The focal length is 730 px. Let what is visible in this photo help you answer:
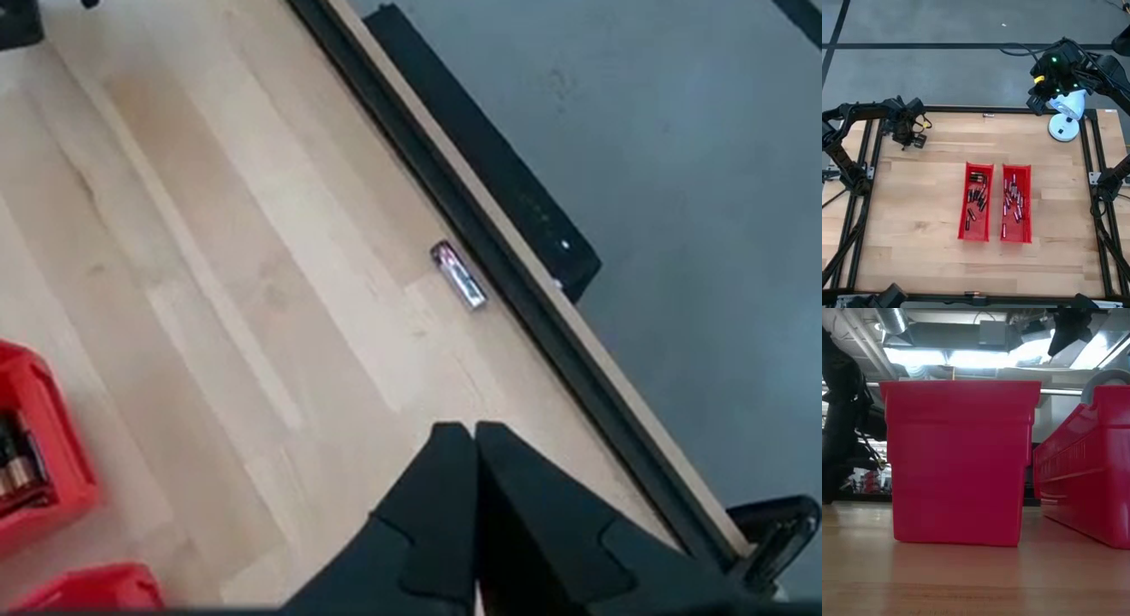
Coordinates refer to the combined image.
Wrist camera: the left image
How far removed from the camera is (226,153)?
503 millimetres

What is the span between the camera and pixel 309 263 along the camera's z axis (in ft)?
1.57

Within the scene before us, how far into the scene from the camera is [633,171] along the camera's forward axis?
152.5 centimetres

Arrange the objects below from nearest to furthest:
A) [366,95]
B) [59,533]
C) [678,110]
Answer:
[59,533]
[366,95]
[678,110]

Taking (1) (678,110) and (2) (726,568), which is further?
(1) (678,110)

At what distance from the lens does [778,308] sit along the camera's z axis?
143.9cm

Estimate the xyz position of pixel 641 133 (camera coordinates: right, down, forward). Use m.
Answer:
(0.487, -0.368, 1.558)

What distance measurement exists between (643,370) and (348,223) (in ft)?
3.37

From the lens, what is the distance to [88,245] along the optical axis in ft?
1.56

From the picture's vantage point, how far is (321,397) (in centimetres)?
45.1

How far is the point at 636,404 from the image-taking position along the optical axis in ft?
1.47

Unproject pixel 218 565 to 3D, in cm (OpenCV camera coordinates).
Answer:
(-11.2, 15.0, 41.4)

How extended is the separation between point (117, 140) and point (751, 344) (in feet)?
4.15

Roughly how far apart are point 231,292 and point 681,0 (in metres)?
1.57

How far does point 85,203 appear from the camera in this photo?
485 millimetres

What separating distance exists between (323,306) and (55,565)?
0.722 feet

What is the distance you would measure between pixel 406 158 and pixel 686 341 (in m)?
1.06

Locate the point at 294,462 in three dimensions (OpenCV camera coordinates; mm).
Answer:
(-71, 94, 436)

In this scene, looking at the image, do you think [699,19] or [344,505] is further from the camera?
[699,19]

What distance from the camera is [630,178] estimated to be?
1519mm

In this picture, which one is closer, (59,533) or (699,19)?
(59,533)

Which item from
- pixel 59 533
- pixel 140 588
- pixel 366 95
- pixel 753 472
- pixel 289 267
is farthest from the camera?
pixel 753 472

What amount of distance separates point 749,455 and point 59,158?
1263mm
